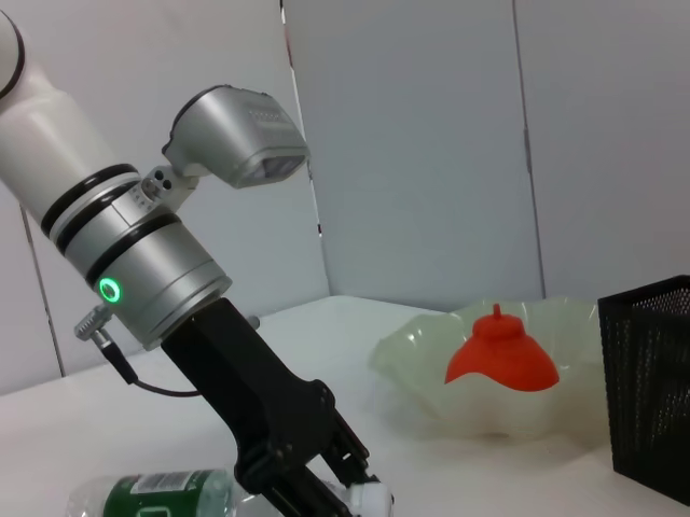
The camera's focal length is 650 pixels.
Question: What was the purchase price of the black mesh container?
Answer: The photo cannot show what the container cost.

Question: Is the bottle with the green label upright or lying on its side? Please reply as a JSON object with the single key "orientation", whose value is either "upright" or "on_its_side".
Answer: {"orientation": "on_its_side"}

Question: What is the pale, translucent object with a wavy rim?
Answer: A bowl

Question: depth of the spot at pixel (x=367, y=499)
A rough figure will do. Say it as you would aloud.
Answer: Thirty-seven centimetres

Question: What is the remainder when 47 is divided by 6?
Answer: Five

